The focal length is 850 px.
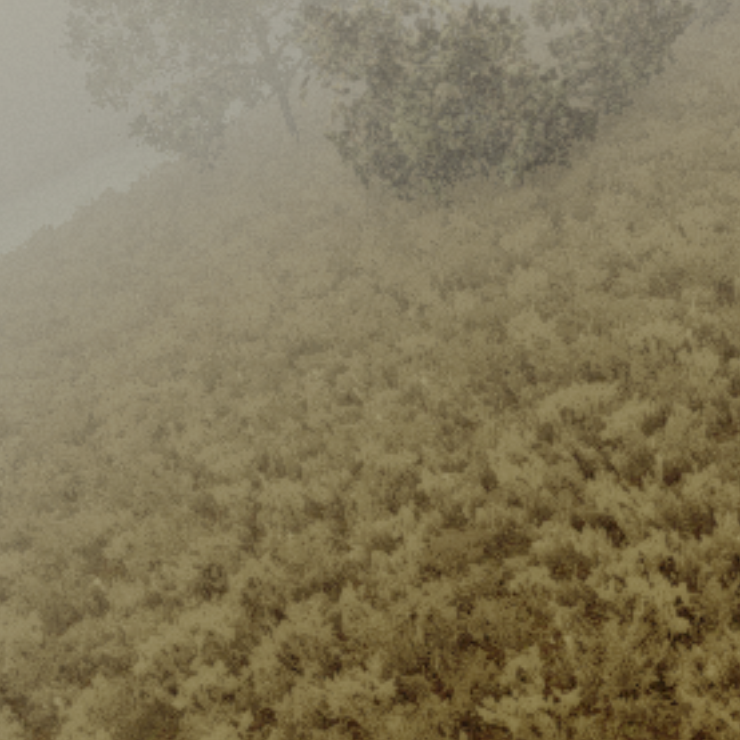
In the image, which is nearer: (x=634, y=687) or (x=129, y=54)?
(x=634, y=687)

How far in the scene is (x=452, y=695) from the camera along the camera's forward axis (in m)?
6.38

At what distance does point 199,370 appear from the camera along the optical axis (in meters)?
13.2

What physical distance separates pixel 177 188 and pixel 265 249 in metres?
11.4

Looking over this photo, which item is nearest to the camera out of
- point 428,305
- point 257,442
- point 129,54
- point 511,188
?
point 257,442

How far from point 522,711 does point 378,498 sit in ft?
11.0

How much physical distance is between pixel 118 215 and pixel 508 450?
2464 centimetres

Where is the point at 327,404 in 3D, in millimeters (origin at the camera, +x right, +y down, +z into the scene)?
(-545, 481, 11194)

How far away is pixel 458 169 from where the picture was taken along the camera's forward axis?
17055mm

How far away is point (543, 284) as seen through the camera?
11.6 m

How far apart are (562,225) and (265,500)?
7.41m

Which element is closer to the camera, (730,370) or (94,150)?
(730,370)

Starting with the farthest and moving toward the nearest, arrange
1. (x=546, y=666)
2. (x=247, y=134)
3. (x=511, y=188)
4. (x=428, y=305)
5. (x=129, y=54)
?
(x=247, y=134) > (x=129, y=54) > (x=511, y=188) > (x=428, y=305) > (x=546, y=666)

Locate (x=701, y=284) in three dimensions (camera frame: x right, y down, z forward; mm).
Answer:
(4013, -1010, 10287)

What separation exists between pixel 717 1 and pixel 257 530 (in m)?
18.7

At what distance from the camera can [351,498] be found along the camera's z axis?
348 inches

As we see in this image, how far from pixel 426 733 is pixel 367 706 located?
53 cm

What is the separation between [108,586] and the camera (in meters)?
9.24

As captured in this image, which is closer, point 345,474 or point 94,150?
point 345,474

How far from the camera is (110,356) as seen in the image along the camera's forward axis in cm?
1517

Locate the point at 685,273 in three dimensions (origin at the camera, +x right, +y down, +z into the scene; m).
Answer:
(3.79, -1.13, 10.21)

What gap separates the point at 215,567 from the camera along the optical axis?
8.81 metres

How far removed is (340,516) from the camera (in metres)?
9.07
